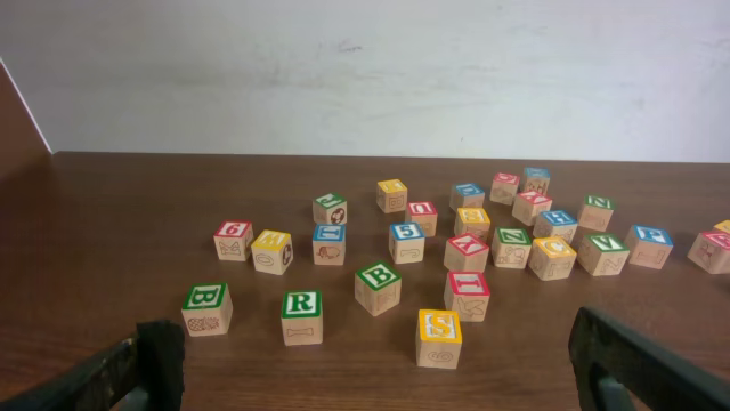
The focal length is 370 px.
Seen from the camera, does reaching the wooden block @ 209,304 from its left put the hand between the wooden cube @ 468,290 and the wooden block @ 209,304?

no

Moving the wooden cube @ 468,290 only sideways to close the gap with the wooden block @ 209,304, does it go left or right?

left

